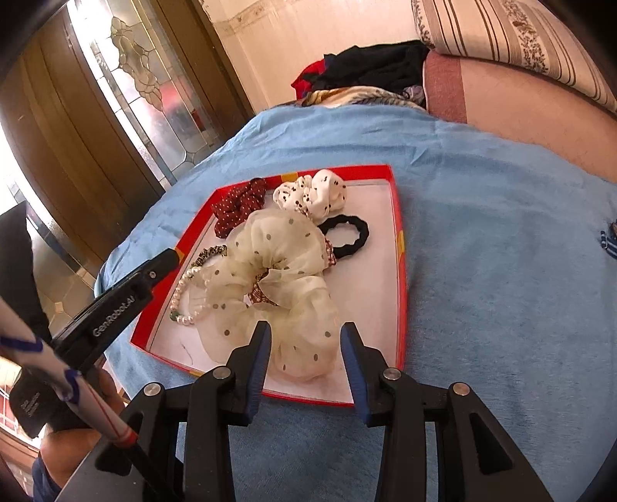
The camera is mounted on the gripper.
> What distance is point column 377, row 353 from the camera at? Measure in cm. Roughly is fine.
9 centimetres
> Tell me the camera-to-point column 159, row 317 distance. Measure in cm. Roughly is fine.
24 centimetres
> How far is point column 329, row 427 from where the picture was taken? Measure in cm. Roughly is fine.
13 centimetres
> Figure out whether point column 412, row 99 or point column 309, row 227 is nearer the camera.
Point column 309, row 227
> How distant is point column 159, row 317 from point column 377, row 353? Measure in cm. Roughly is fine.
26 centimetres
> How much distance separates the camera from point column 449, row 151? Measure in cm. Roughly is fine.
29 centimetres
